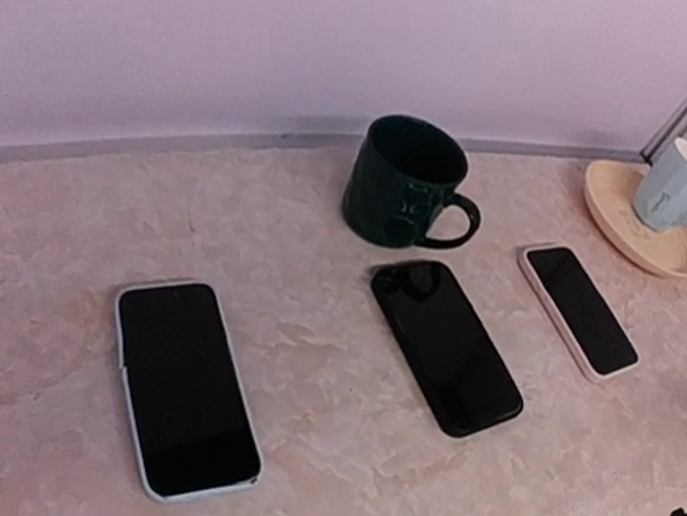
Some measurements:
Query: i need the depth for the dark green mug seen at (397, 207)
Result: 44.5 cm.
Query: What's the z-distance of the phone seen at (460, 373) from the camera?
Result: 42.1 cm.
Query: What's the minimum gripper opening that fits around the dark green mug seen at (397, 207)?
Result: 9.0 cm.
Query: How far is the dark green mug seen at (397, 207) from the phone seen at (460, 373)?
Result: 14.0 cm.
